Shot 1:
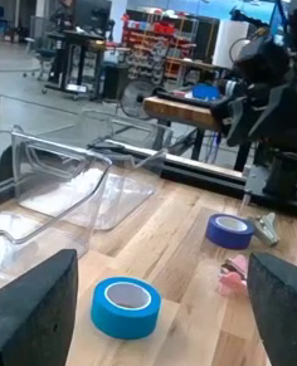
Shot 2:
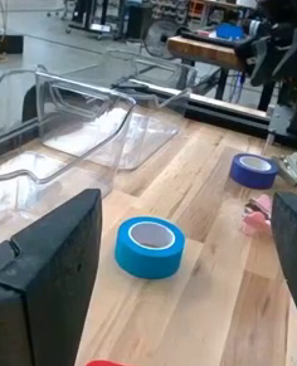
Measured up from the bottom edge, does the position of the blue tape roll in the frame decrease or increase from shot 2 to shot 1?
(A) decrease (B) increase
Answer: A
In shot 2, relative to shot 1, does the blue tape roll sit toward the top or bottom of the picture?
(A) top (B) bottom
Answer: A
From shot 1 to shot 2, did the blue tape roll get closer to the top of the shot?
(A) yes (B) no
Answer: A
